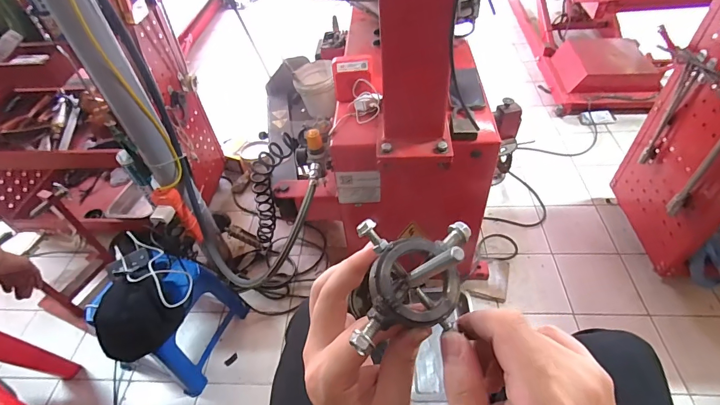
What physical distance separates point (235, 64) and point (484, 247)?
1.61m

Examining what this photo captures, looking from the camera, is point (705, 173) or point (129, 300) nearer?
point (129, 300)

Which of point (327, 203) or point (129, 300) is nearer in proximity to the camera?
point (129, 300)

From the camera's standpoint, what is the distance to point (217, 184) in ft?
5.03

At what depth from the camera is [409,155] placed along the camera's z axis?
0.75 m

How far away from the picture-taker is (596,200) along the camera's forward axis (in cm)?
137.5

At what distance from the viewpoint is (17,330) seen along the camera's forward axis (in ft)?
4.22

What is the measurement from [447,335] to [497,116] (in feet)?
4.14

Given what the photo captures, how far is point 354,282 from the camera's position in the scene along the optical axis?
0.23 meters

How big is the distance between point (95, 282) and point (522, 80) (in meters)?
2.13

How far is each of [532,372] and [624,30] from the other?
2586 mm

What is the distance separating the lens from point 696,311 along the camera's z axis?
1040mm

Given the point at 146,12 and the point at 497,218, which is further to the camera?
the point at 497,218

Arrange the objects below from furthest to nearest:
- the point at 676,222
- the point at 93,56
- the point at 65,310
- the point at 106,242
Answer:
the point at 106,242
the point at 65,310
the point at 676,222
the point at 93,56

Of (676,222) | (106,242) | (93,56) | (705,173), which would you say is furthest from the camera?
(106,242)

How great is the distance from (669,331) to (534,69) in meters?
1.50

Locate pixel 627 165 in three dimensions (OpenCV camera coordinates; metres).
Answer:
(0.866, -0.120, 1.223)

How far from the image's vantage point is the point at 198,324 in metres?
1.14

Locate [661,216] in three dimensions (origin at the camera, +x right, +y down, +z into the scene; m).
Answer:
(0.841, 0.039, 1.052)

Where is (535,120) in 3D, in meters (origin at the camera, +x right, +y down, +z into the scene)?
(0.809, -0.377, 1.742)

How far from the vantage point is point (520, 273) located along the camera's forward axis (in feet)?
3.85

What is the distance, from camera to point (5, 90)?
1347 mm

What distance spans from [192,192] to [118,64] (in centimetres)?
35.5
